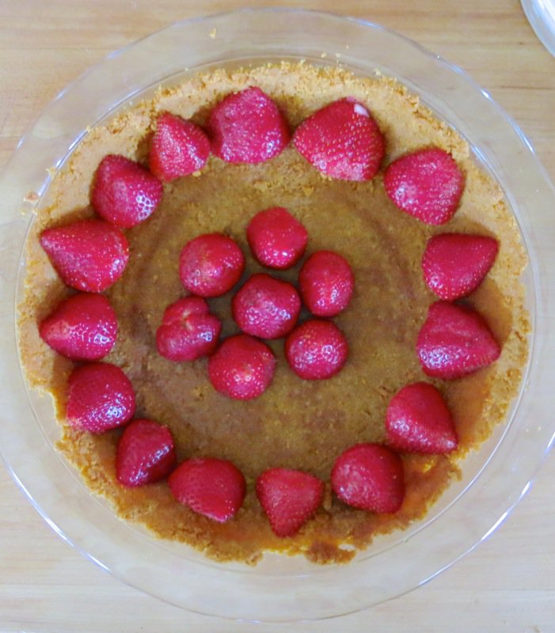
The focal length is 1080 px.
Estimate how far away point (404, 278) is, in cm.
44.9
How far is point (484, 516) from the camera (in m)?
0.431
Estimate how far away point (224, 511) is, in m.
0.433
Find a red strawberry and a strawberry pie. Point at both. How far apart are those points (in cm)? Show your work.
Red strawberry: at (342, 141), depth ≈ 43.1 cm
Strawberry pie: at (275, 312), depth ≈ 43.8 cm
Difference in the image plane ≈ 7.3 cm
Depth difference = 43.8 - 43.1 = 0.7 cm
Total distance = √(difference in the image plane² + depth difference²) = √(7.3² + 0.7²) = 7.3 cm
